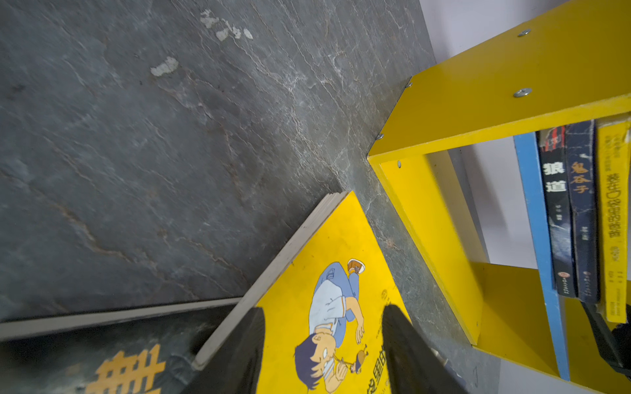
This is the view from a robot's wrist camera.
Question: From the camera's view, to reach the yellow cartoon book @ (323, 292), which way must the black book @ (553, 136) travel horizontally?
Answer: left

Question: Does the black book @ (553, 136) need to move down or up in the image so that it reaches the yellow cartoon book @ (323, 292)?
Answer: down

